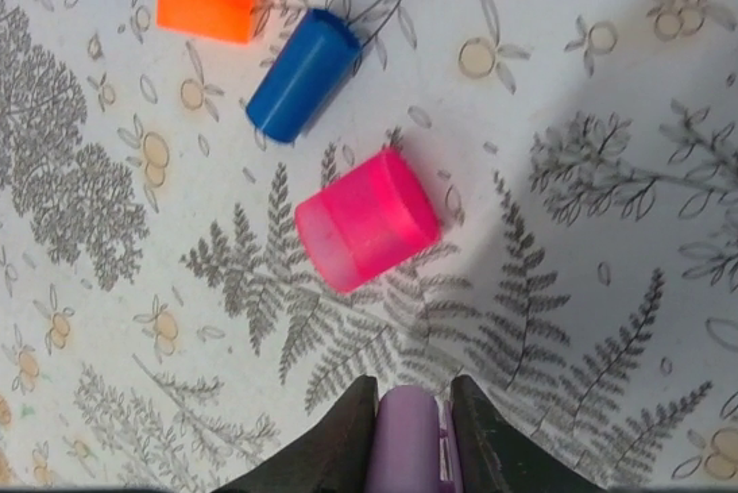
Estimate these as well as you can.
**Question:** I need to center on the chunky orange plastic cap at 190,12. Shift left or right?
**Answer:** left

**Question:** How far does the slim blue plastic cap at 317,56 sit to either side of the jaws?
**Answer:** 2.2 cm to the left

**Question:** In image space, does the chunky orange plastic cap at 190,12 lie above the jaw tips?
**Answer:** yes

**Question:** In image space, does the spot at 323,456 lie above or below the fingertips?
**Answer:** below

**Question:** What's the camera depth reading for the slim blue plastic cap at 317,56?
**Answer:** 13.5 cm

